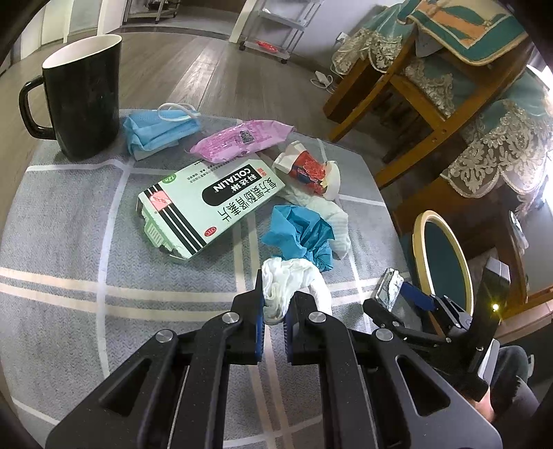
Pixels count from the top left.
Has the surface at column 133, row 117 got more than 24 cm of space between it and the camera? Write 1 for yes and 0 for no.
0

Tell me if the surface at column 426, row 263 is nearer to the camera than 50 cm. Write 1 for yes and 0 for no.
1

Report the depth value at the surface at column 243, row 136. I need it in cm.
19.8 cm

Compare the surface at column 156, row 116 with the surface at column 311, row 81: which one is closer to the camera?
The surface at column 156, row 116

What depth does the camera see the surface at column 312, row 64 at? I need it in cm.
128.2 cm

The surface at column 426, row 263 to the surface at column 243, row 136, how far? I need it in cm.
28.9 cm

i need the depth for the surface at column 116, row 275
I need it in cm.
12.6 cm

